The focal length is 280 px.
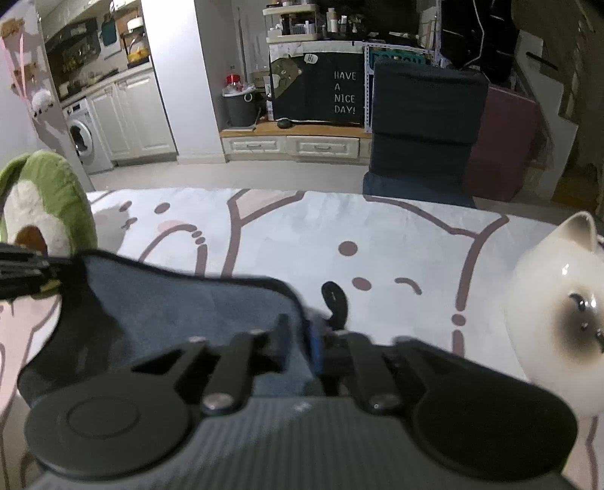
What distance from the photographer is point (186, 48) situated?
1.377m

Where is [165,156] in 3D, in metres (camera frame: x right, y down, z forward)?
(-1.202, -0.870, 2.150)

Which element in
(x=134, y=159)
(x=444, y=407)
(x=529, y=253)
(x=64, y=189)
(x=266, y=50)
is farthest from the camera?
(x=134, y=159)

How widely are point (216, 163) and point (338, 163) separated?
0.954 meters

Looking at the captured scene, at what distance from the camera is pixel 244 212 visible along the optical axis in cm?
33.8

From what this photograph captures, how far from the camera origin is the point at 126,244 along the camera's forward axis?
0.316m

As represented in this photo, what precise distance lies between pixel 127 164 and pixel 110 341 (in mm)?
2793

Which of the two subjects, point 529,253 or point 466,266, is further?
point 466,266

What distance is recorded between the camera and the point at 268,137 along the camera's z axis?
1.827 m

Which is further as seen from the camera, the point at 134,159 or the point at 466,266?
the point at 134,159

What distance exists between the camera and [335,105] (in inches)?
64.57

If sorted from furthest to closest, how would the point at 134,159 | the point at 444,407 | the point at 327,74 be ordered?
the point at 134,159
the point at 327,74
the point at 444,407

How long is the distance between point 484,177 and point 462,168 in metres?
0.801

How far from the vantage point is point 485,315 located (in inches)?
8.48

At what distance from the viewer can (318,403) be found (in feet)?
0.186

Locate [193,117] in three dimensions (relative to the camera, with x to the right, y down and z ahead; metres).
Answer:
(-0.804, -1.030, 1.789)

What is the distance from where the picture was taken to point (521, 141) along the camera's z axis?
1.176 m

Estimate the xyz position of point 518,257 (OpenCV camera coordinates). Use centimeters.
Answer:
(25.2, 0.2, 25.7)

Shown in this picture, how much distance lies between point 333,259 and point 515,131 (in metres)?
1.636

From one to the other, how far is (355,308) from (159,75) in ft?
7.136

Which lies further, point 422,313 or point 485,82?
point 485,82

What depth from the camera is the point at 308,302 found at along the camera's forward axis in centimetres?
24.5

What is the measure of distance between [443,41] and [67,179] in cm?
173.0
